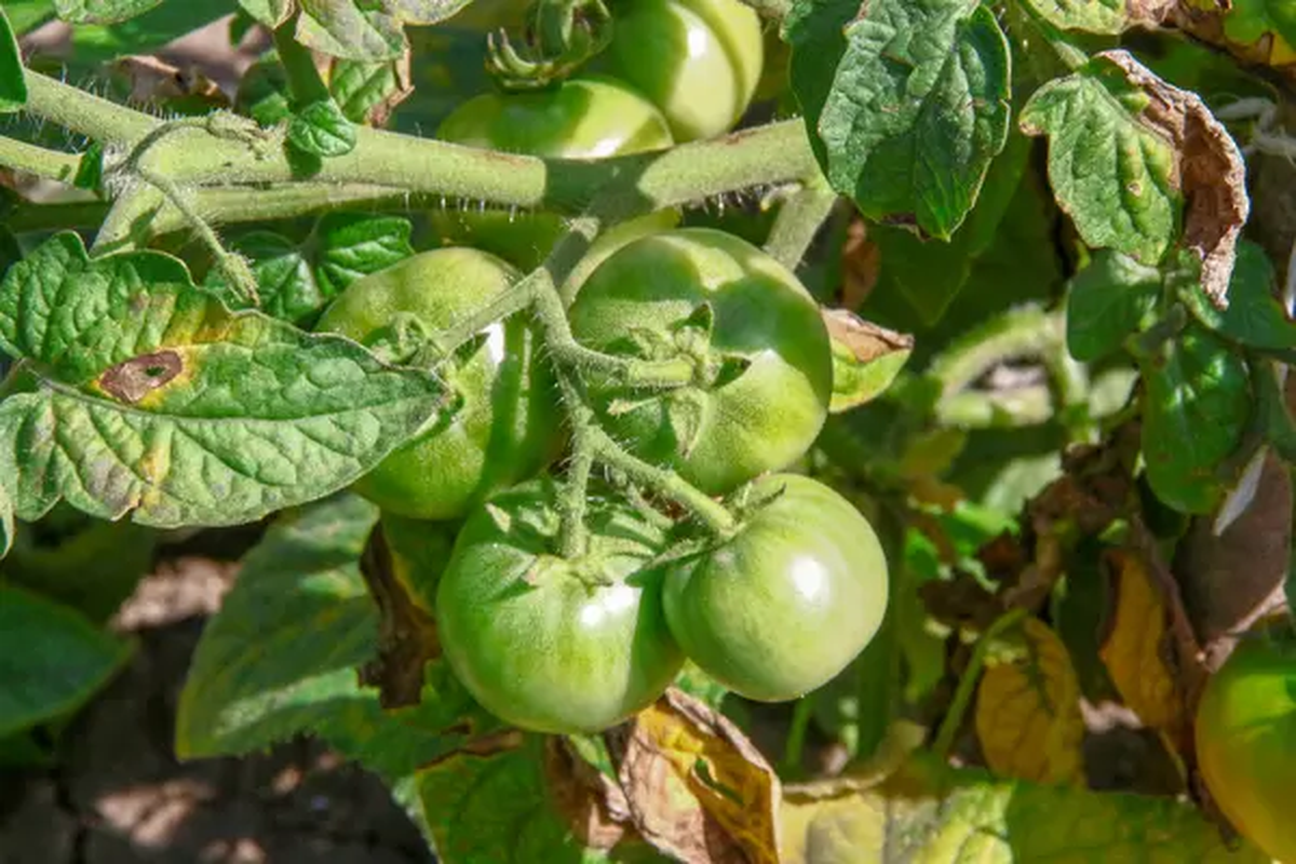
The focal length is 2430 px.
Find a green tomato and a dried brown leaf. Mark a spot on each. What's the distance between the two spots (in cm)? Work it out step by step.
Green tomato: pixel (478, 381), depth ≈ 52.7 cm
Dried brown leaf: pixel (1197, 171), depth ≈ 52.9 cm
Gap across the image ≈ 16.3 cm
Depth gap = 52.9 - 52.7 = 0.2 cm
Distance = sqrt(gap across the image^2 + depth gap^2) = sqrt(16.3^2 + 0.2^2) = 16.3 cm
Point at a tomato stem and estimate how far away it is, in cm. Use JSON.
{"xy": [970, 681], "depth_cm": 70.5}
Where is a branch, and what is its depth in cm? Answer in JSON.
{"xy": [448, 160], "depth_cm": 54.8}
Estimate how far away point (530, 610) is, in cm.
51.0
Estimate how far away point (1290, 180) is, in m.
0.646
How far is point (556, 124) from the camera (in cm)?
58.4
